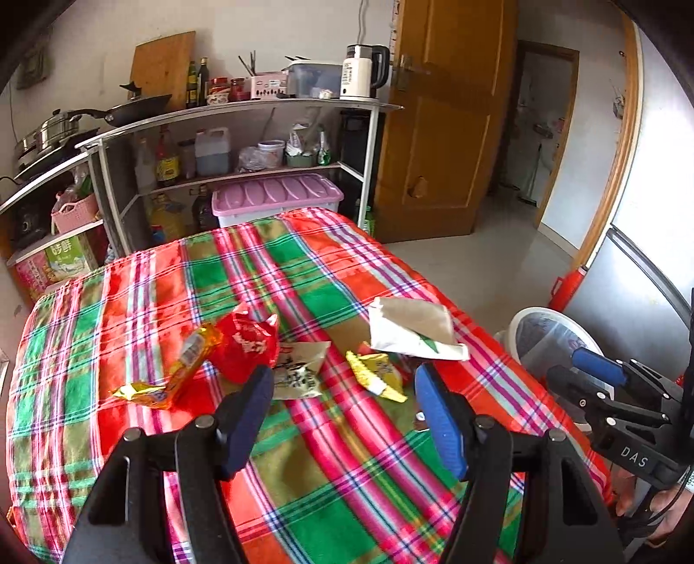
What is the true 3D distance from the yellow wrapper at pixel (375, 375) to the white paper bag at pixel (412, 330)? A rough figure will do. Answer in a sentence. Answer: It comes to 5 centimetres.
What is the true 3D distance from the pale printed packet at pixel (299, 369) to the plaid-covered table at pixel (143, 304)? A rough figure will do. Answer in a sentence. Answer: It comes to 21 centimetres.
What is the true 3D distance from the point at (428, 319) to the metal shelf rack at pixel (246, 178)? A rough figure will do. Answer in a sentence. Answer: It comes to 119 centimetres.
What is the true 3D distance from the point at (415, 187) to the pink-lidded storage box at pixel (278, 200)? A rough figure will do. Answer in a sentence. Answer: It comes to 69 centimetres.
What is the true 3D distance from the wooden door at pixel (443, 122) to the orange-yellow snack packet at pixel (182, 369)? A rough figure will do. Answer in a sentence. Answer: It comes to 137 centimetres.
What is the true 3D distance from the point at (162, 277) to the red wrapper at pixel (245, 339)? A rough figure will do. Answer in a sentence. Answer: It comes to 17 centimetres.
What distance separates the plaid-covered table at pixel (143, 304) from the camera? A rough figure will do. Tell me briefly. Answer: About 25 centimetres.
distance from camera to the wooden door at pixel (443, 122)? A rough figure will do. Tell me briefly. Answer: Around 102 centimetres.
